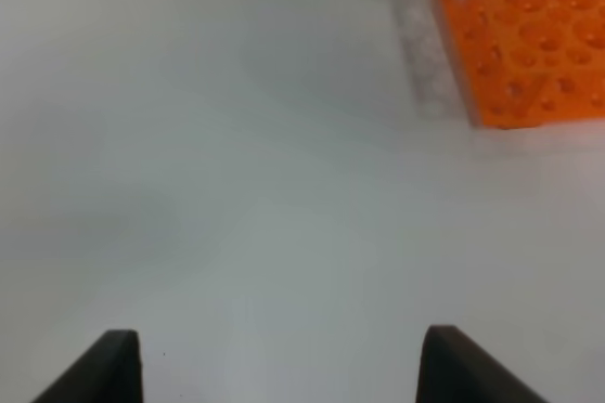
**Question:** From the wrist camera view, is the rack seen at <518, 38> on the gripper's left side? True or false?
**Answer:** False

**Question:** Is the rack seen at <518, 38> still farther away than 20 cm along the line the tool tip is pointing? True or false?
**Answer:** True

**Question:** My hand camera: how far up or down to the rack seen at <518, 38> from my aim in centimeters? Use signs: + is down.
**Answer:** -1.2

